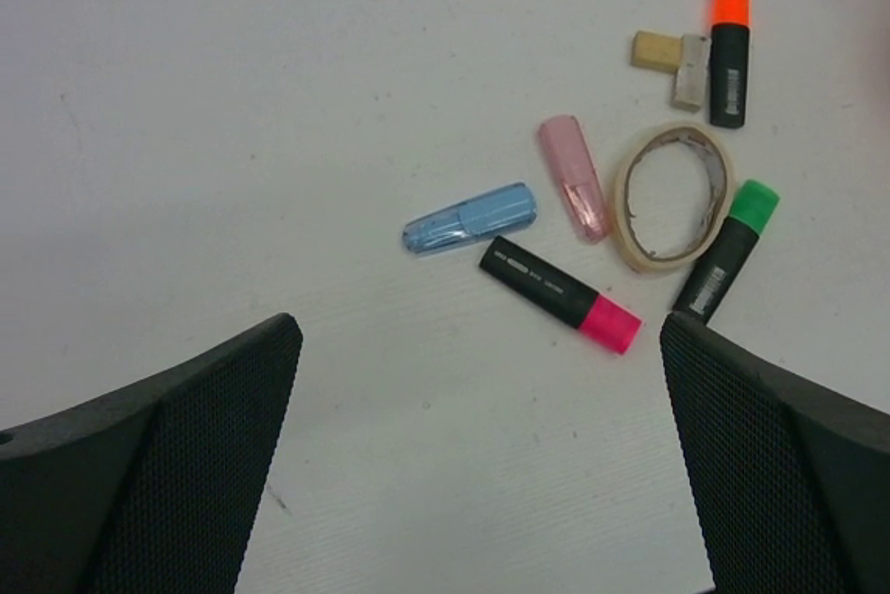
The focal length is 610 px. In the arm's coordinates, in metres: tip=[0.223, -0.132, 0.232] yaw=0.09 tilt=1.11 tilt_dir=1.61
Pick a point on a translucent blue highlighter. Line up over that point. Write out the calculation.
Translucent blue highlighter: pixel (502, 210)
Spot straight below the gripper: (454, 391)
Error right in the image ≈ 0.027 m
Error up in the image ≈ 0.109 m
Image right, in the arm's axes = (cos(yaw), sin(yaw)) = (cos(0.09), sin(0.09)) = (0.996, 0.090)
Image up, in the arm's axes = (-sin(yaw), cos(yaw)) = (-0.090, 0.996)
Move = error right × image right + error up × image up = 0.027 × (0.996, 0.090) + 0.109 × (-0.090, 0.996) = (0.017, 0.111) m
Goal = tip + move = (0.223, -0.132) + (0.017, 0.111) = (0.240, -0.021) m
Length of the move = √(0.017² + 0.111²) = 0.112 m
Lined up before the move (within 0.02 m)? 0.112 ≥ 0.02, so no
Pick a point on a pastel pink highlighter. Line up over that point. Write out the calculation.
Pastel pink highlighter: pixel (561, 136)
Spot straight below the gripper: (454, 391)
Error right in the image ≈ 0.066 m
Error up in the image ≈ 0.162 m
Image right, in the arm's axes = (cos(yaw), sin(yaw)) = (cos(0.09), sin(0.09)) = (0.996, 0.090)
Image up, in the arm's axes = (-sin(yaw), cos(yaw)) = (-0.090, 0.996)
Move = error right × image right + error up × image up = 0.066 × (0.996, 0.090) + 0.162 × (-0.090, 0.996) = (0.051, 0.167) m
Goal = tip + move = (0.223, -0.132) + (0.051, 0.167) = (0.274, 0.035) m
Length of the move = √(0.051² + 0.167²) = 0.175 m
Lined up before the move (within 0.02 m)? 0.175 ≥ 0.02, so no
